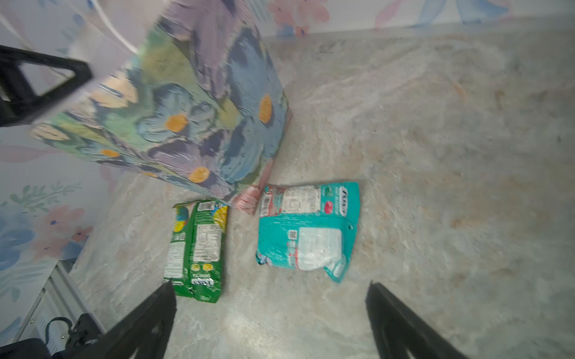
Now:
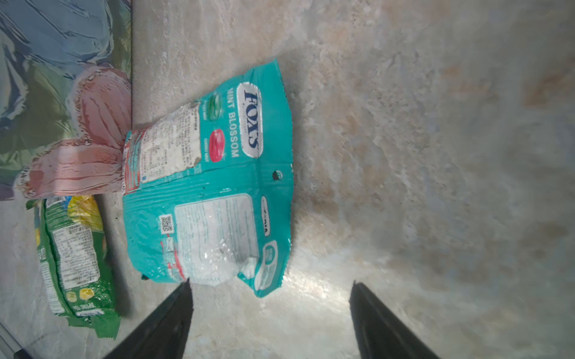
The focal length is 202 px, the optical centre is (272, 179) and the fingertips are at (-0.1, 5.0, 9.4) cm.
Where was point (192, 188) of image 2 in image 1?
[313, 221]
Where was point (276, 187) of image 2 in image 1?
[349, 232]
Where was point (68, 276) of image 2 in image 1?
[198, 253]
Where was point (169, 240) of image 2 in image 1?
[292, 242]
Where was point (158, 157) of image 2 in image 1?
[295, 204]
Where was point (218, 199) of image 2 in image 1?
[326, 228]
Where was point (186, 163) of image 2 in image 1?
[311, 210]
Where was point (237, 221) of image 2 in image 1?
[334, 240]
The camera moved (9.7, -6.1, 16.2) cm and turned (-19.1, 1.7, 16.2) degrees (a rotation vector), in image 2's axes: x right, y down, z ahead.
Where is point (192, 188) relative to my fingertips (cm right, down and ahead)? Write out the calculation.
In image 1: (313, 221)
Lens distortion: small
Corrected for the turn = (313, 221) rotated by (19.1, -1.7, -16.2) degrees = (307, 142)
Shift in x = 307 - 192 = 115 px
Pixels from centre = 307 - 272 = 35 px
Depth = (focal length * move right - pixels from centre * move ahead) / shift = (202 * 9.7 - 35 * 16.2) / 115 = (1959.4 - 567) / 115 = 1392.4 / 115 = 12.1 cm
Right of the camera = (x - centre x) * depth / focal length = (192 - 272) * 12.1 / 202 = -4.8 cm
Down from the camera = (y - centre y) * depth / focal length = (188 - 179) * 12.1 / 202 = 0.5 cm
Offset = (right, down, depth) - fingertips = (-4.8, 0.5, 12.1) - (-0.1, 5.0, 9.4) = (-4.7, -4.5, 2.7) cm
Between the fingers? no
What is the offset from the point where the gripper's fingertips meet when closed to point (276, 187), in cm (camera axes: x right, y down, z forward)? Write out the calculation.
In image 1: (349, 232)
Lens distortion: small
Corrected for the turn = (349, 232) rotated by (19.1, -1.7, -16.2) degrees = (343, 142)
Shift in x = 343 - 276 = 67 px
Pixels from centre = 343 - 272 = 71 px
Depth = (focal length * move right - pixels from centre * move ahead) / shift = (202 * 9.7 - 71 * 16.2) / 67 = (1959.4 - 1150.2) / 67 = 809.2 / 67 = 12.1 cm
Right of the camera = (x - centre x) * depth / focal length = (276 - 272) * 12.1 / 202 = 0.2 cm
Down from the camera = (y - centre y) * depth / focal length = (187 - 179) * 12.1 / 202 = 0.5 cm
Offset = (right, down, depth) - fingertips = (0.2, 0.5, 12.1) - (-0.1, 5.0, 9.4) = (0.3, -4.5, 2.7) cm
Between the fingers? no
